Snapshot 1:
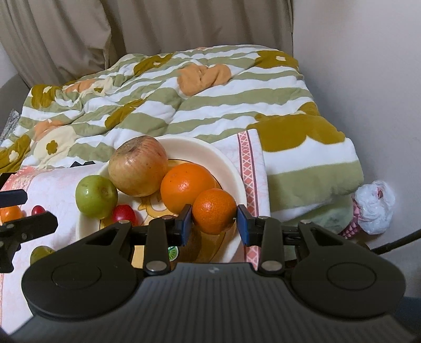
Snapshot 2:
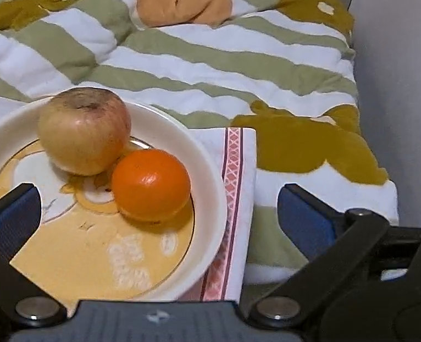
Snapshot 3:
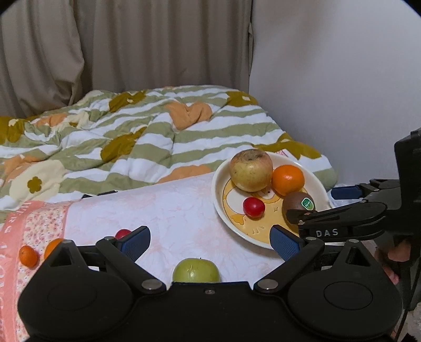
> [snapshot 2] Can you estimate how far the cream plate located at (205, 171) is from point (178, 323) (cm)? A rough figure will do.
27
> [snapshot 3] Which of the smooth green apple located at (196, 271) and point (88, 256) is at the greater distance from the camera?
smooth green apple located at (196, 271)
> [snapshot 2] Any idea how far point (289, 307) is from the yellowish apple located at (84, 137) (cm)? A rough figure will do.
25
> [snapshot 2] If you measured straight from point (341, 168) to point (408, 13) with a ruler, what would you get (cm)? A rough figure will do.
59
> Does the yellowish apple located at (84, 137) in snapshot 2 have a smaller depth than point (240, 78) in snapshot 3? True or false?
true
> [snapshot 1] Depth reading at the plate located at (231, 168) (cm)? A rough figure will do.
21
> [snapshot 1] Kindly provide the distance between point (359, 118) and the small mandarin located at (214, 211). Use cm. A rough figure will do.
68
